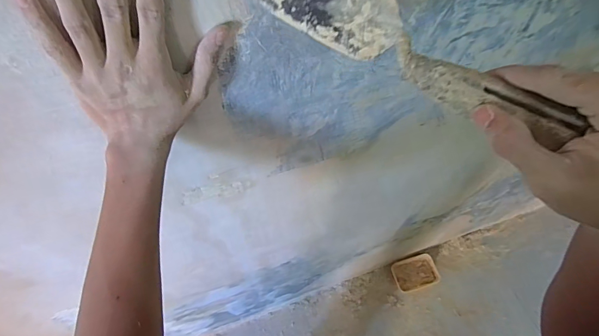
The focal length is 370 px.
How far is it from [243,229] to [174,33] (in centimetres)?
44.5

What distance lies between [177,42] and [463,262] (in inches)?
59.45

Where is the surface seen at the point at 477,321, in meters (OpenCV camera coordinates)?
(0.691, 0.596, 1.416)

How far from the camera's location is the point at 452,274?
58.11 inches

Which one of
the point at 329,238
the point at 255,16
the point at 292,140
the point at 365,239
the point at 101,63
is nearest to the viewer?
the point at 101,63

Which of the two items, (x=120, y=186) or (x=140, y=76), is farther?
(x=120, y=186)

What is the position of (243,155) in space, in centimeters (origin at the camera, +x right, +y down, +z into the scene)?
(-7.3, -1.6, 47.5)

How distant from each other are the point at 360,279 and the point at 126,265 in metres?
1.275

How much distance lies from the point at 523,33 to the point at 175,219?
20.92 inches

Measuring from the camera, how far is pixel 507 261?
1.488 m

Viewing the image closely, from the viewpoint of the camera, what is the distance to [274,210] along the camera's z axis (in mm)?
658

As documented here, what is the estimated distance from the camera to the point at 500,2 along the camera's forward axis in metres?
0.398

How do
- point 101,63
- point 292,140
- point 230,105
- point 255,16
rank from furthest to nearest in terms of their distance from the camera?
point 292,140 → point 230,105 → point 255,16 → point 101,63

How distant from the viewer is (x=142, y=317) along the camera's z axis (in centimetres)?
32.2

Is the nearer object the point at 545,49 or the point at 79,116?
the point at 79,116

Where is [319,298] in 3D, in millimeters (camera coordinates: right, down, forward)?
(78, 514, 1436)

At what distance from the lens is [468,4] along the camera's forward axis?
15.08 inches

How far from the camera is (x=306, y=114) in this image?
44.6 centimetres

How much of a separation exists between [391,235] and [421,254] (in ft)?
1.452

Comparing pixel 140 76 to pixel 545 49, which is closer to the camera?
pixel 140 76

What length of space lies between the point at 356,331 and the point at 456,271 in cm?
47.9

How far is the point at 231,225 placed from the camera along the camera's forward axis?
0.649 meters

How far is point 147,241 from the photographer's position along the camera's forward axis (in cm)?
33.4
